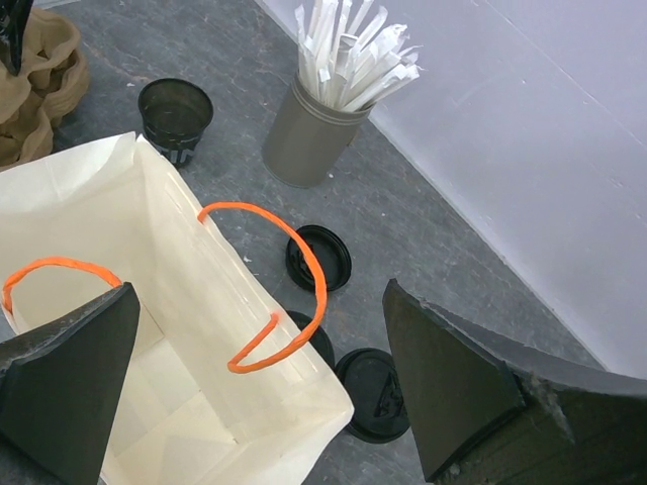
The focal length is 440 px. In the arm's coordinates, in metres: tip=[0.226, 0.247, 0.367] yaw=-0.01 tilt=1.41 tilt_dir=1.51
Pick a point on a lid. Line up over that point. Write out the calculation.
Lid: pixel (366, 373)
Spot straight below the gripper: (167, 422)
Error right in the image ≈ 0.178 m
Error up in the image ≈ 0.040 m
Image right, in the arm's axes = (cos(yaw), sin(yaw)) = (cos(-0.01), sin(-0.01)) = (1.000, -0.010)
Image up, in the arm's axes = (-sin(yaw), cos(yaw)) = (0.010, 1.000)
Move = error right × image right + error up × image up = 0.178 × (1.000, -0.010) + 0.040 × (0.010, 1.000) = (0.178, 0.038) m
Target = tip + move = (0.226, 0.247) + (0.178, 0.038) = (0.404, 0.285) m
Distance to move = √(0.178² + 0.038²) = 0.182 m
Lined up already (within 0.02 m)? 0.182 ≥ 0.02, so no
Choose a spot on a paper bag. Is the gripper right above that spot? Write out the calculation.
Paper bag: pixel (95, 204)
Spot straight below the gripper: (167, 422)
Error right in the image ≈ -0.079 m
Error up in the image ≈ 0.106 m
Image right, in the arm's axes = (cos(yaw), sin(yaw)) = (cos(-0.01), sin(-0.01)) = (1.000, -0.010)
Image up, in the arm's axes = (-sin(yaw), cos(yaw)) = (0.010, 1.000)
Move = error right × image right + error up × image up = -0.079 × (1.000, -0.010) + 0.106 × (0.010, 1.000) = (-0.078, 0.107) m
Target = tip + move = (0.226, 0.247) + (-0.078, 0.107) = (0.148, 0.354) m
Distance to move = √((-0.078)² + 0.107²) = 0.132 m
Lined up (within 0.02 m)? 0.132 ≥ 0.02, so no
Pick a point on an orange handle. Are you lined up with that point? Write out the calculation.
Orange handle: pixel (57, 260)
Spot straight below the gripper: (167, 422)
Error right in the image ≈ -0.078 m
Error up in the image ≈ 0.029 m
Image right, in the arm's axes = (cos(yaw), sin(yaw)) = (cos(-0.01), sin(-0.01)) = (1.000, -0.010)
Image up, in the arm's axes = (-sin(yaw), cos(yaw)) = (0.010, 1.000)
Move = error right × image right + error up × image up = -0.078 × (1.000, -0.010) + 0.029 × (0.010, 1.000) = (-0.078, 0.030) m
Target = tip + move = (0.226, 0.247) + (-0.078, 0.030) = (0.148, 0.277) m
Distance to move = √((-0.078)² + 0.030²) = 0.084 m
Lined up (within 0.02 m)? 0.084 ≥ 0.02, so no
